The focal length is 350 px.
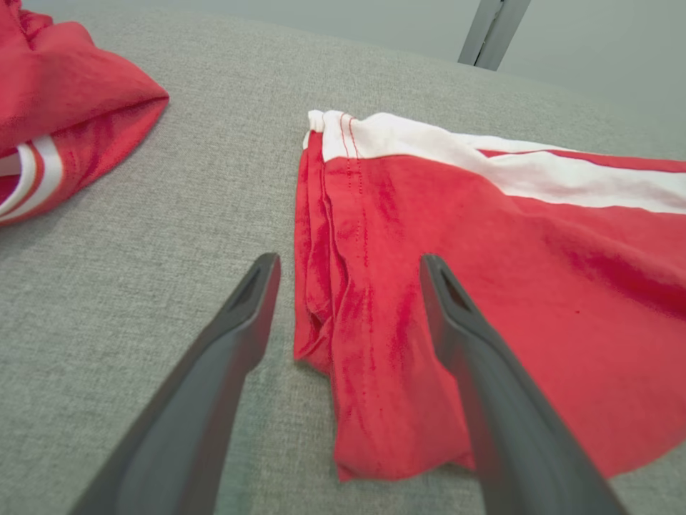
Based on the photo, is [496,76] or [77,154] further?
[496,76]

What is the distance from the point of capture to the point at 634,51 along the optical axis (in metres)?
0.557

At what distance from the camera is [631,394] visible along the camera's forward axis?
5.05 inches

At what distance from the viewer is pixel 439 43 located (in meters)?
0.567

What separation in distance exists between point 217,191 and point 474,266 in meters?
0.120

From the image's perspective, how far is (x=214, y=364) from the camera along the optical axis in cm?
7.0

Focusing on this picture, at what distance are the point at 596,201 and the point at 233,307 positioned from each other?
19.8 cm

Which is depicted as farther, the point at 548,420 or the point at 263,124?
the point at 263,124

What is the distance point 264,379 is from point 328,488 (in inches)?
1.51

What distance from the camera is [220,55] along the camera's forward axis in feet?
0.793

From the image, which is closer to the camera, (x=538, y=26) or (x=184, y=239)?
(x=184, y=239)

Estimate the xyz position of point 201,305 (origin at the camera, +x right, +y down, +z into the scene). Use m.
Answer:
(-0.053, 0.018, 0.130)

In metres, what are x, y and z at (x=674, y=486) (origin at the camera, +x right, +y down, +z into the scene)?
(0.120, 0.083, 0.122)

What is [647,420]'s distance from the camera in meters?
0.126

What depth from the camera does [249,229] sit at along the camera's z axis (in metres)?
0.152

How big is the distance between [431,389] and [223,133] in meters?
0.161

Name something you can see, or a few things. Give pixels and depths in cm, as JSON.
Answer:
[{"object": "red shorts", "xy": [525, 286], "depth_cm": 14.7}]

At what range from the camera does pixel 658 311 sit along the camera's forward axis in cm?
14.9
